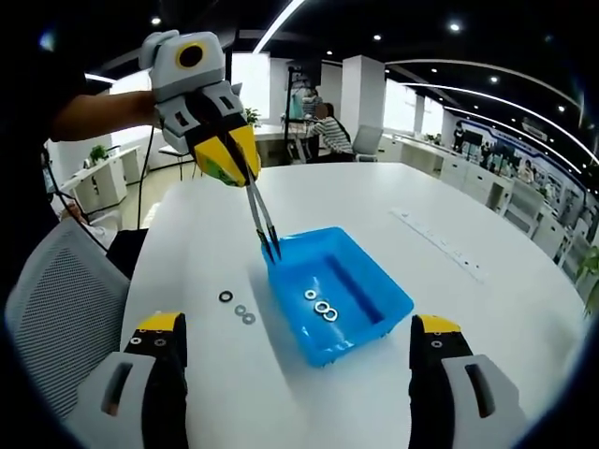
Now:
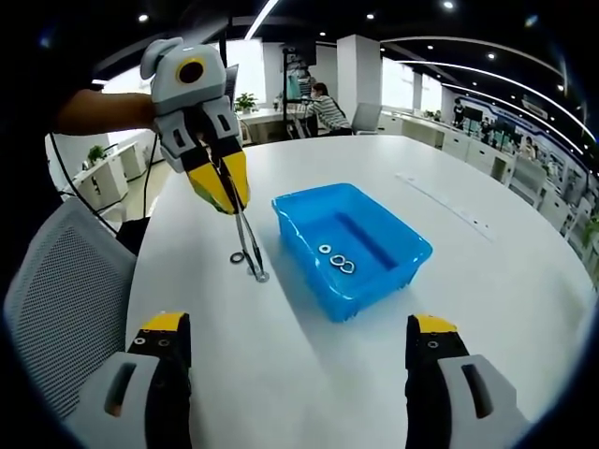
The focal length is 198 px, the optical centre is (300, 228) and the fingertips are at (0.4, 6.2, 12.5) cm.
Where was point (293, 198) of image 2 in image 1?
[282, 243]
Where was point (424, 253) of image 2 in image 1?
[405, 309]
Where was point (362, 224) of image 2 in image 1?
[349, 270]
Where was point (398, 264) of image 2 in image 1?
[380, 316]
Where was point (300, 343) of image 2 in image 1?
[281, 385]
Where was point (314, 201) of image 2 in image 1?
[304, 245]
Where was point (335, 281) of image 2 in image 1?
[318, 328]
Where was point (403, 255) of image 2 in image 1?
[386, 308]
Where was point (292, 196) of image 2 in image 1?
[281, 241]
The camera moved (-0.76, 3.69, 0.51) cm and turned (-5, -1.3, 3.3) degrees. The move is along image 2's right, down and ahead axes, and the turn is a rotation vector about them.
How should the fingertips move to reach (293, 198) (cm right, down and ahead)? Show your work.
Same point in image 1: (282, 243)
Lens distortion: small
Corrected for the turn = (282, 243) rotated by (5, 1.3, -3.3) degrees = (287, 227)
Parallax in y = 227 - 198 = 29 px
Pixels from centre = 227 - 228 = -1 px
Depth = (focal length × move down - pixels from centre × move ahead) / parallax = (198 × 3.69 - (-1) × 0.51) / 29 = (730.62 - (-0.51)) / 29 = 731.13 / 29 = 25.2 cm
Right of the camera = (x - centre x) × depth / focal length = (293 - 300) × 25.2 / 198 = -0.9 cm
Down from the camera = (y - centre y) × depth / focal length = (198 - 228) × 25.2 / 198 = -3.8 cm
Offset = (right, down, depth) - fingertips = (-0.9, -3.8, 25.2) - (0.4, 6.2, 12.5) = (-1.3, -10.0, 12.7) cm
Between the fingers? no
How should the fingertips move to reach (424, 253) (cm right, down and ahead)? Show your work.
Same point in image 1: (405, 309)
Lens distortion: too large to triangulate
Estimated depth ≈ 16.8 cm
Right of the camera ≈ 12.3 cm
Down from the camera ≈ 2.5 cm
Offset = (right, down, depth) - fingertips = (12.3, 2.5, 16.8) - (0.4, 6.2, 12.5) = (11.9, -3.7, 4.3) cm
Between the fingers? no
